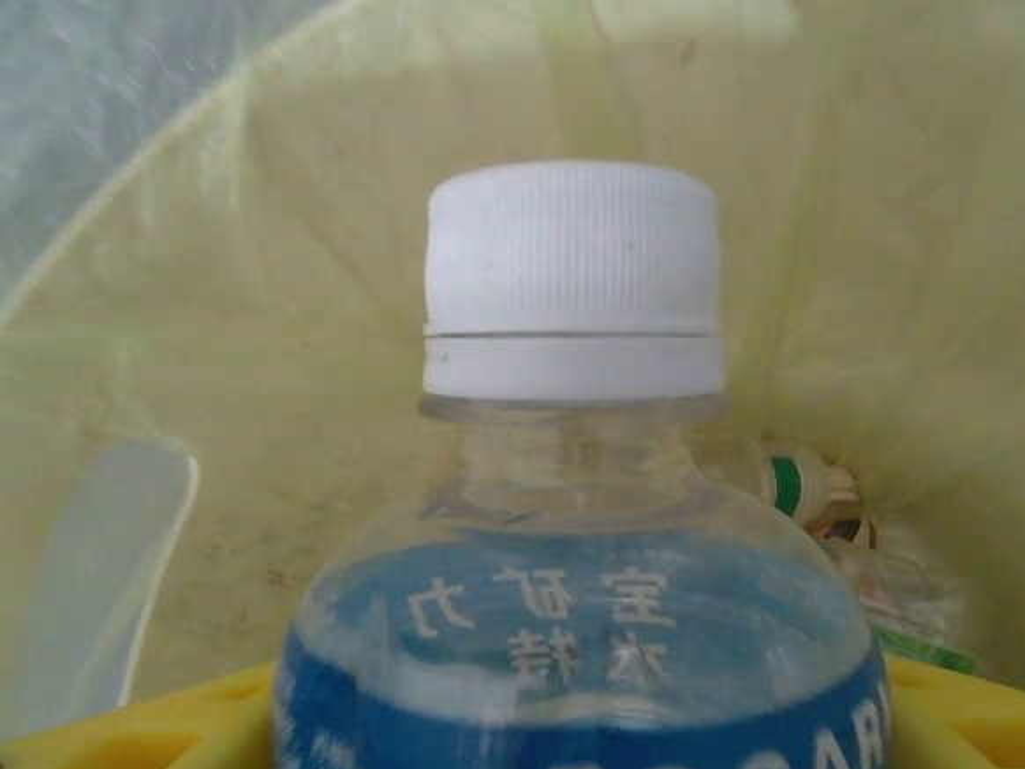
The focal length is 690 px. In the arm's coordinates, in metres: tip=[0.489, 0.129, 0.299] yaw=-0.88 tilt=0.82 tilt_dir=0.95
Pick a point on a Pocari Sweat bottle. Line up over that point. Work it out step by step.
Pocari Sweat bottle: pixel (585, 643)
Spot straight below the gripper: (573, 683)
Offset right in the picture ≈ 0.012 m
Offset up in the picture ≈ 0.005 m
Picture right, in the arm's axes = (cos(yaw), sin(yaw)) = (cos(-0.88), sin(-0.88)) = (0.637, -0.771)
Picture up, in the arm's axes = (-sin(yaw), cos(yaw)) = (0.771, 0.637)
Move = offset right × picture right + offset up × picture up = 0.012 × (0.637, -0.771) + 0.005 × (0.771, 0.637) = (0.011, -0.006) m
New position = tip + move = (0.489, 0.129) + (0.011, -0.006) = (0.500, 0.123) m
Distance to move = √(0.011² + (-0.006)²) = 0.013 m
Lined up to begin with (within 0.02 m)? 0.013 < 0.02, so yes
